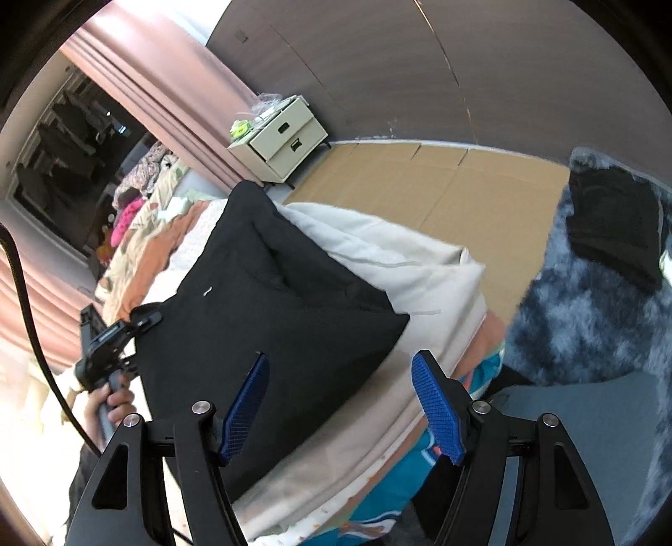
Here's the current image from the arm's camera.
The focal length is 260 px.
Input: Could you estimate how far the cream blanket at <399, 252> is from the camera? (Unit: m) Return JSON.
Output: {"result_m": 0.224}
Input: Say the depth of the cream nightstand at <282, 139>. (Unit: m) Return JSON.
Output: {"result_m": 1.206}
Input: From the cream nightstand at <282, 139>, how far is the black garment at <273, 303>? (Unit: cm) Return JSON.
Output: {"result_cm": 132.8}
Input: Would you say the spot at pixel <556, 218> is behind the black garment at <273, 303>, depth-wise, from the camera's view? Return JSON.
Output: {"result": true}
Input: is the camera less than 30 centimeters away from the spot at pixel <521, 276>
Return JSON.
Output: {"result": false}
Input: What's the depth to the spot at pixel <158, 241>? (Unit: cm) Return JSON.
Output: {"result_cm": 81.0}
